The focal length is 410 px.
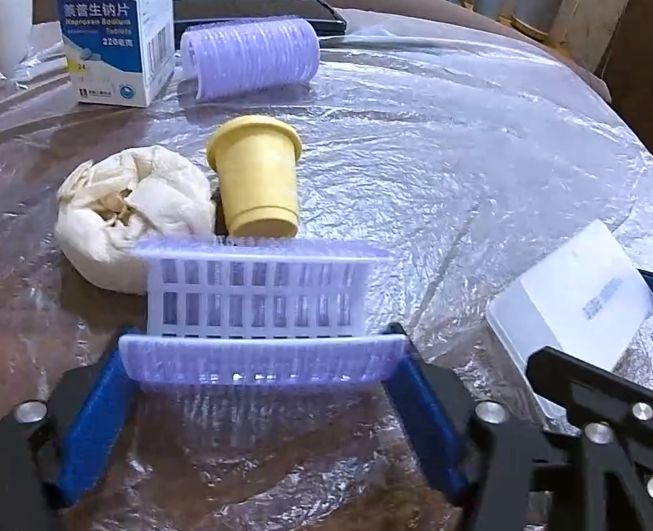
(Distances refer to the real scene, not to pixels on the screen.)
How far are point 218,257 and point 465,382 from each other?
9.2 cm

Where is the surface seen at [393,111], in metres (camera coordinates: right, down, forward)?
(0.040, -0.085, 0.216)

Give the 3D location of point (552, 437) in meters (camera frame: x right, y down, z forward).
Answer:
(0.053, 0.039, 0.077)

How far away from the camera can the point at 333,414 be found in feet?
0.384

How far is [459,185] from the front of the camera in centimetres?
19.0

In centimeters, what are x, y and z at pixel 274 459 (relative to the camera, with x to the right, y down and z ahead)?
(-1.3, 5.5, 10.6)

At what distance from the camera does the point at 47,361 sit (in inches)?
4.07

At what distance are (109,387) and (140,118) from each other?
5.63 inches

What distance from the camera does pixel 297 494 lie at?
101mm

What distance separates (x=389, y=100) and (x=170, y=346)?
0.625ft

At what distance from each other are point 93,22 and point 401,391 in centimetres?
19.1

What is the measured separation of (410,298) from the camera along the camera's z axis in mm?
146

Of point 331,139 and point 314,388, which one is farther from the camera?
point 331,139

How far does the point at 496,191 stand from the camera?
19.4cm

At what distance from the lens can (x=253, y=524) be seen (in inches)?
3.69

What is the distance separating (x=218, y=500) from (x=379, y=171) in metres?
0.148

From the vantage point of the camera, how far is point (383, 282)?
148 millimetres

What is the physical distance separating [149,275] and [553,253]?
0.564 ft

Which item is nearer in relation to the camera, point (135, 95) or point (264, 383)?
point (264, 383)

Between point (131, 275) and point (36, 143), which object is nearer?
point (131, 275)

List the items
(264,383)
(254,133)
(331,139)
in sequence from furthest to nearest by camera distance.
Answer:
1. (331,139)
2. (254,133)
3. (264,383)

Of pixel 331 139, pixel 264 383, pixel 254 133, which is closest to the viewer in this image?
pixel 264 383

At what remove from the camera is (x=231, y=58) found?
181 millimetres
